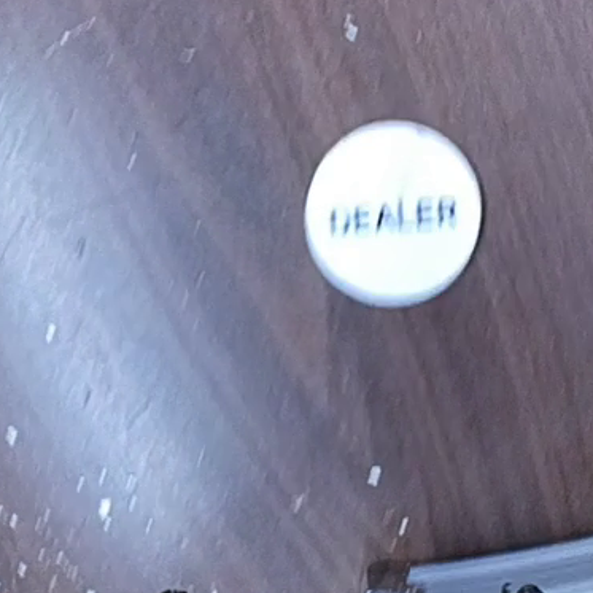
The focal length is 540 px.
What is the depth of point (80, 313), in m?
0.148
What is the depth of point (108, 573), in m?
0.169
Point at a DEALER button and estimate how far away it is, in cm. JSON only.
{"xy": [393, 215], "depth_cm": 14.5}
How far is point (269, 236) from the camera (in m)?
0.145
